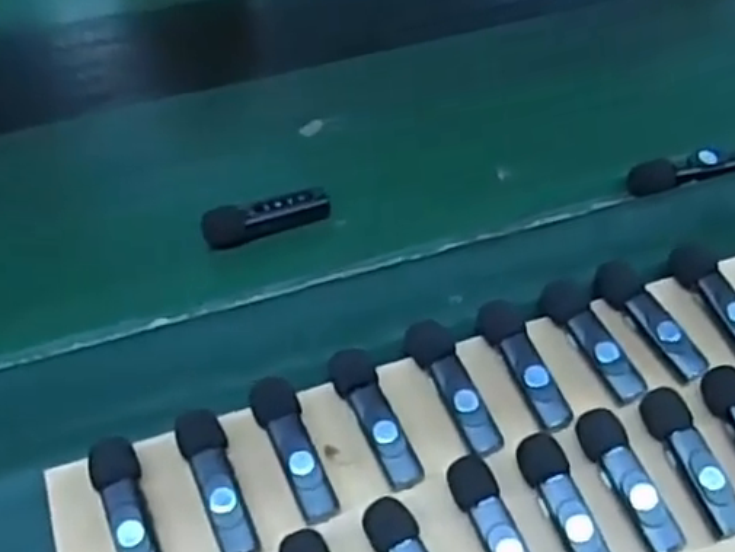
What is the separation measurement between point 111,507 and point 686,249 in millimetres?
284

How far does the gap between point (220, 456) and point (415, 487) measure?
0.081 meters

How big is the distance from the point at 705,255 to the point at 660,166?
0.205ft

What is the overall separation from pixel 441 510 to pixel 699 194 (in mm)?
226

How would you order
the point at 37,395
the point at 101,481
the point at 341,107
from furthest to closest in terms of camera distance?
1. the point at 341,107
2. the point at 37,395
3. the point at 101,481

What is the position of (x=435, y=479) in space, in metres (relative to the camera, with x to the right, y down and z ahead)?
(0.028, 0.084, 0.368)

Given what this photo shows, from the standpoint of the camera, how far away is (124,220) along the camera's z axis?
472mm

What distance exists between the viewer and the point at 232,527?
0.352 m

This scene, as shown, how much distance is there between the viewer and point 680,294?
1.398 feet

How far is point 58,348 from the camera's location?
16.53 inches

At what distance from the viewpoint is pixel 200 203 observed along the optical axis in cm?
47.8

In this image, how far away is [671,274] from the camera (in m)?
0.430

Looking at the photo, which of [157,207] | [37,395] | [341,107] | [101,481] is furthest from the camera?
[341,107]

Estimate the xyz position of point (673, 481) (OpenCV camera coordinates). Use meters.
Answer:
(0.129, 0.086, 0.376)

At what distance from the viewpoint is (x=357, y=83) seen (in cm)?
56.1

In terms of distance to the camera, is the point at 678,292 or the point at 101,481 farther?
the point at 678,292

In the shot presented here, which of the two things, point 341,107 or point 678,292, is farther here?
point 341,107

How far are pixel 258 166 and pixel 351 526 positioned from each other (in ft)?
0.729

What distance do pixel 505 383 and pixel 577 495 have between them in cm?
6.1

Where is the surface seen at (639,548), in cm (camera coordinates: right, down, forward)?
(11.0, 11.0, 35.9)

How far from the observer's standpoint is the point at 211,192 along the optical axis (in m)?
0.483

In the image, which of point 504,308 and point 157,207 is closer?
point 504,308

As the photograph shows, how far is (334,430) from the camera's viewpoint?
1.262 ft
